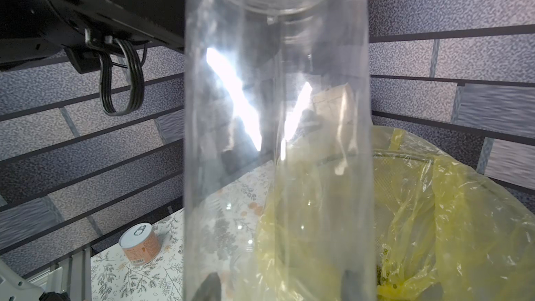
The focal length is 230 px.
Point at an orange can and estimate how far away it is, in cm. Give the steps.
Position in the image: (138, 242)
Endpoints: (131, 227), (148, 261)
Size in the image = sqrt((148 - 131)^2 + (261 - 227)^2) = 38 px
Physical size: about 9.5 cm
Distance = focal length * physical size / size in the image = 230 * 9.5 / 38 = 57.5 cm
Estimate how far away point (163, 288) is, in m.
0.512
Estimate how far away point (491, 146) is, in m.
0.479
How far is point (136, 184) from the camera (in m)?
0.691
